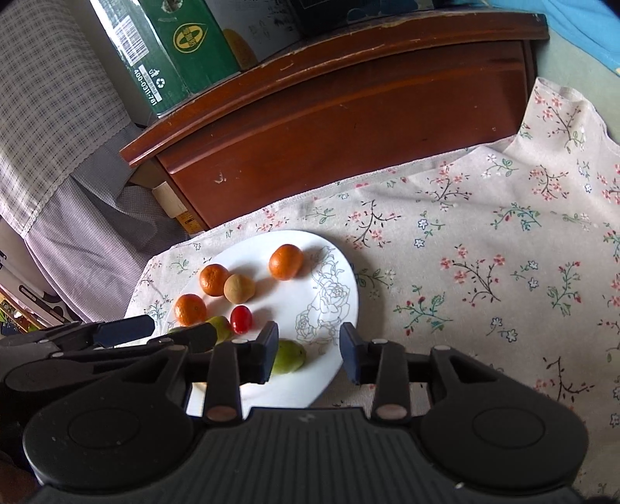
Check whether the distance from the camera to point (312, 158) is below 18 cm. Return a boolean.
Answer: False
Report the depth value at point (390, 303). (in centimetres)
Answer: 21.4 cm.
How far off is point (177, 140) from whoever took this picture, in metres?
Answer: 0.268 m.
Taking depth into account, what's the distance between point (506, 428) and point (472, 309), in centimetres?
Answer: 15.8 cm.
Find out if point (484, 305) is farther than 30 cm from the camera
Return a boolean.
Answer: False
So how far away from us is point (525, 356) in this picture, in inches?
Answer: 5.6 in.
